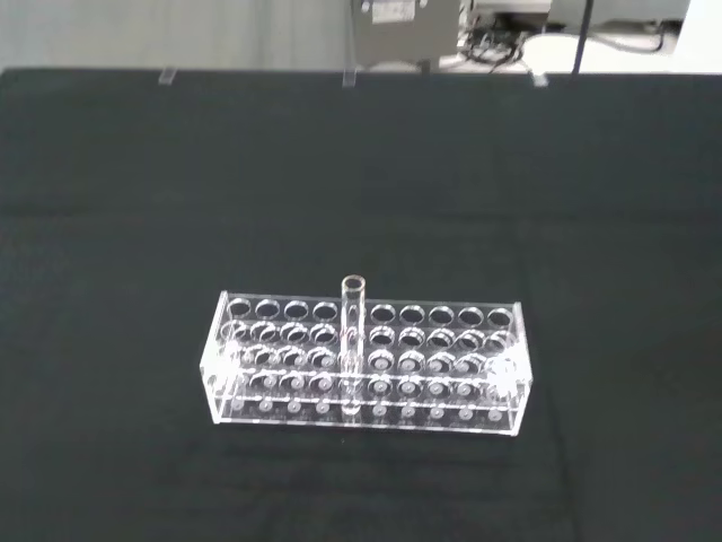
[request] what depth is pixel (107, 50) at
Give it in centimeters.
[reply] Relative to the camera, pixel (107, 50) sits at a depth of 183.0 centimeters.
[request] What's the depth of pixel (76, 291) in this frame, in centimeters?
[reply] From where the picture was taken, pixel (76, 291) is about 67.5 centimeters away.
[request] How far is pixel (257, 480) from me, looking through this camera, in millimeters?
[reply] From the viewpoint of this photo, pixel (257, 480) is 532 millimeters away.
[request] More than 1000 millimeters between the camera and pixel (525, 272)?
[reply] No.
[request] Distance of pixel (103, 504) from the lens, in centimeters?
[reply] In this image, the depth of pixel (103, 504) is roughly 51.8 centimeters.
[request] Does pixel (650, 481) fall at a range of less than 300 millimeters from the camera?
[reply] No.
